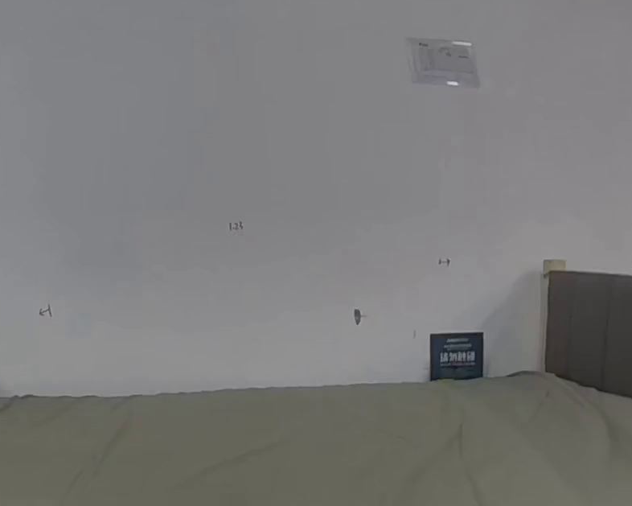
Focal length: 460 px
From the lens, the point at (80, 435) is about 0.82 m away.
Looking through the camera, the point at (44, 384) is about 1.27 m away.
The image puts the point at (382, 384) at a depth of 1.22 m.
Measured in 3D, the distance from the point at (434, 274) to the point at (272, 113) is 0.67 m.
From where the picture was taken, the point at (577, 83) is about 1.42 m away.
The point at (188, 178) has a depth from the camera of 1.33 m.
Measured point to point, the point at (44, 384) and the point at (577, 83) are 2.09 m apart.
From where the picture was taken, the point at (434, 274) is about 1.36 m away.
